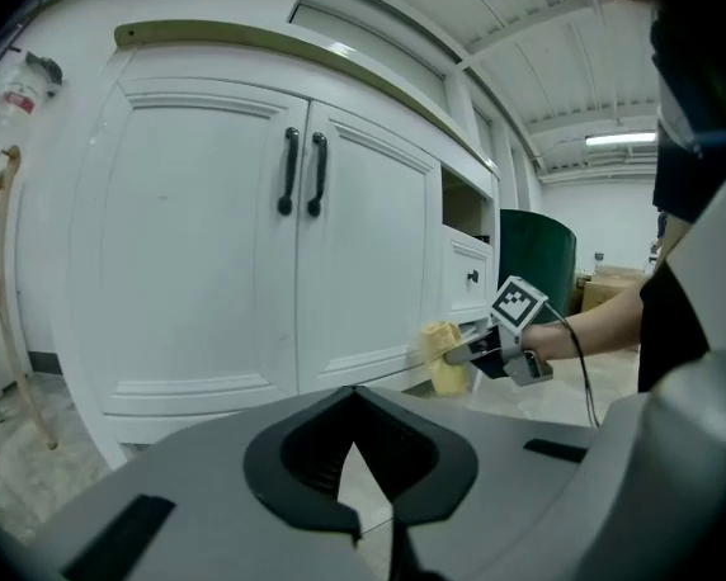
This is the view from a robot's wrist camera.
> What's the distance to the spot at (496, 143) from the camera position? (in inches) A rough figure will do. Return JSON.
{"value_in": 76}
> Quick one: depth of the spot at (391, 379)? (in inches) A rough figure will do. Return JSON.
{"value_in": 13}
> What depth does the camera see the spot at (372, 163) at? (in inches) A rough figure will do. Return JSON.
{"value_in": 11}
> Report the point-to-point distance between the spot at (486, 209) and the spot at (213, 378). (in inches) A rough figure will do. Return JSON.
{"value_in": 31}
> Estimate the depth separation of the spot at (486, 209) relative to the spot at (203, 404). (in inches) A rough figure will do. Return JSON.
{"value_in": 15}
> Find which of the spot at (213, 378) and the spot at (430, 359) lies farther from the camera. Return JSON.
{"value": "spot at (430, 359)"}
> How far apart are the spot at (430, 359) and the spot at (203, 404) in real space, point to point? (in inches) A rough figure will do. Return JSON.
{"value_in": 15}
